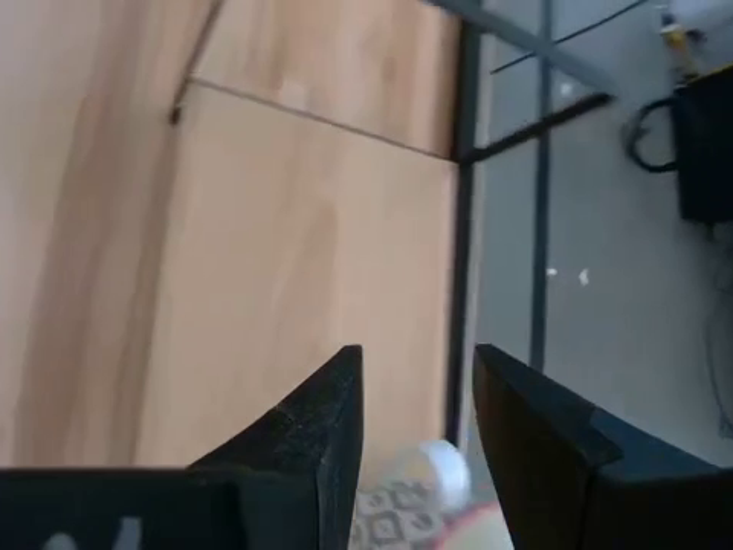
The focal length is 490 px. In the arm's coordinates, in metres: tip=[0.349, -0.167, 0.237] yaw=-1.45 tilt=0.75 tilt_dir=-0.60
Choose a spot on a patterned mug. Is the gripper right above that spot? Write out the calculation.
Patterned mug: at (403, 512)
Going straight down, the gripper lands at: (213, 362)
Offset right in the picture ~ 0.083 m
Offset up in the picture ~ -0.074 m
Picture right, in the arm's axes = (cos(yaw), sin(yaw)) = (cos(-1.45), sin(-1.45)) = (0.121, -0.993)
Picture up, in the arm's axes = (-sin(yaw), cos(yaw)) = (0.993, 0.121)
Move = offset right * picture right + offset up * picture up = 0.083 * (0.121, -0.993) + (-0.074) * (0.993, 0.121) = (-0.063, -0.091) m
Target = tip + move = (0.349, -0.167) + (-0.063, -0.091) = (0.286, -0.258) m
Length of the move = sqrt((-0.063)**2 + (-0.091)**2) = 0.111 m
Lined up (within 0.02 m)? 0.111 >= 0.02, so no
